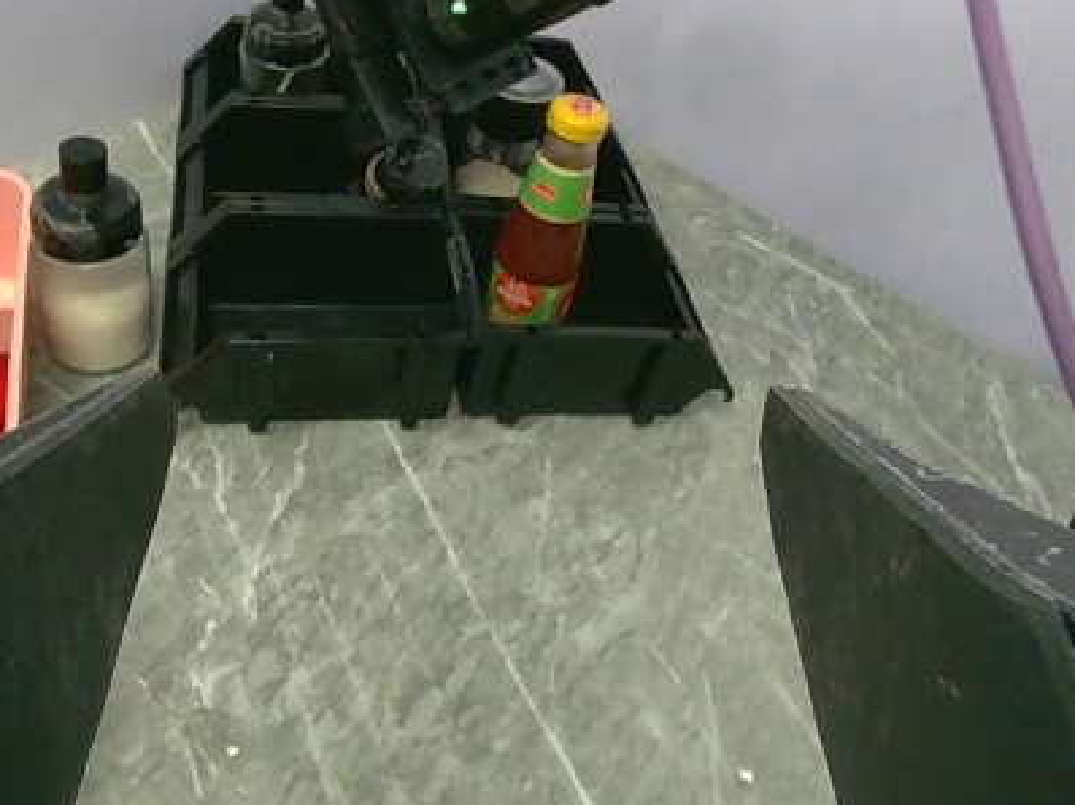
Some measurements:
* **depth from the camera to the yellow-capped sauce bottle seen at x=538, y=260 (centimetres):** 61.4
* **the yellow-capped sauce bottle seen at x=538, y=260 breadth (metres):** 0.042
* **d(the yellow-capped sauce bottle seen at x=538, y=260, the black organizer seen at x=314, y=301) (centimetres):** 17.3
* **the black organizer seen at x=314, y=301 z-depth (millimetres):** 703
